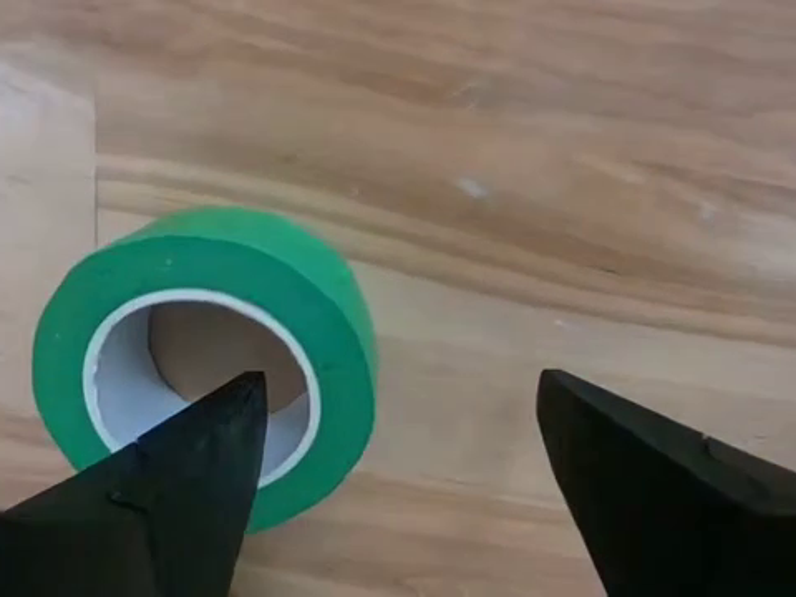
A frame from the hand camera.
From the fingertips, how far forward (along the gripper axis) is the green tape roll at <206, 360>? ~0.018 metres
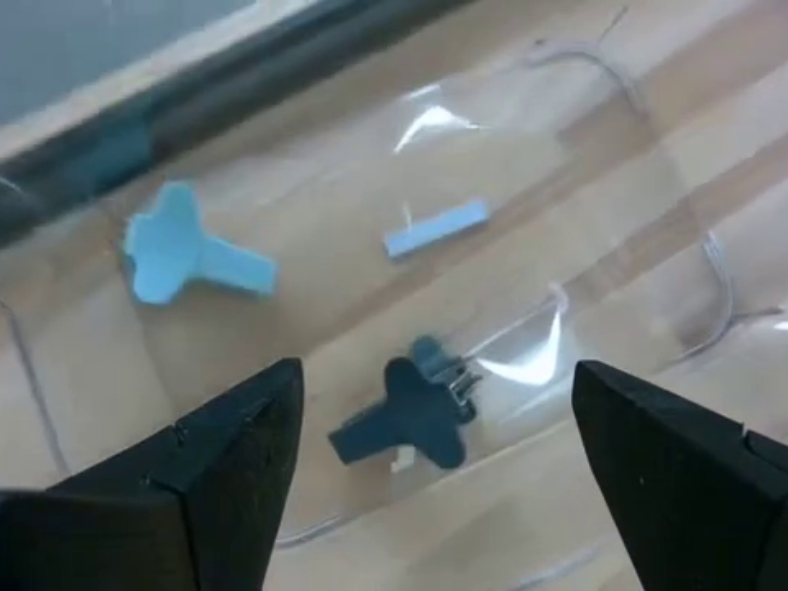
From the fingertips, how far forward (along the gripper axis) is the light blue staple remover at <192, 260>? ~0.067 metres
